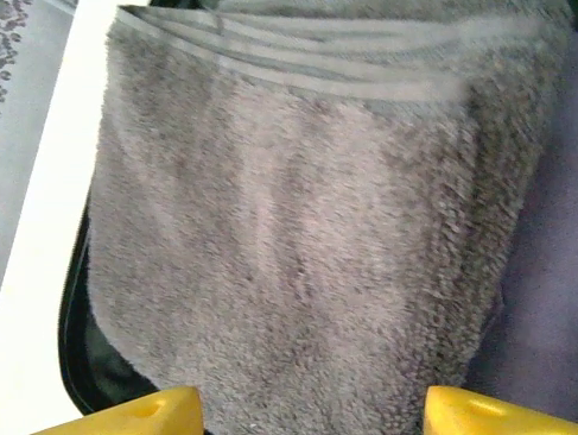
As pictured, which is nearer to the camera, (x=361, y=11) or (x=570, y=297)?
(x=570, y=297)

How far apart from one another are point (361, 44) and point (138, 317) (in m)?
0.164

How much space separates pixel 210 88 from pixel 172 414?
0.164 metres

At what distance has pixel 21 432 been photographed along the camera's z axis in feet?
1.878

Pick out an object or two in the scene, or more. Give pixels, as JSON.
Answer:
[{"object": "towel", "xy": [299, 206]}]

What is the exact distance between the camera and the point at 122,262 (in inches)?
9.47

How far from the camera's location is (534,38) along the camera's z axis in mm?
129

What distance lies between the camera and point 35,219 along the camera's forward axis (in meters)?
0.660

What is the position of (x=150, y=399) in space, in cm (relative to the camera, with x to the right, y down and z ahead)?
(-2.5, 3.3, 8.3)

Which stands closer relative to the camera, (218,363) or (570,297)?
(570,297)

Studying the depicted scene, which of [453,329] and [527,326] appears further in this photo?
[527,326]

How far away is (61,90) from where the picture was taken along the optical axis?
67.8 centimetres

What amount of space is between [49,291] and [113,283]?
41.2 cm

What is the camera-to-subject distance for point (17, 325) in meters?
0.635

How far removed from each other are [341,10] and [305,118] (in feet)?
0.195

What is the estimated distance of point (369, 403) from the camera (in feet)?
0.474

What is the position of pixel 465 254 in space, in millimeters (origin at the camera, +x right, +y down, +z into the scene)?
(49, 10, 128)

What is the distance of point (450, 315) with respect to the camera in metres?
0.131
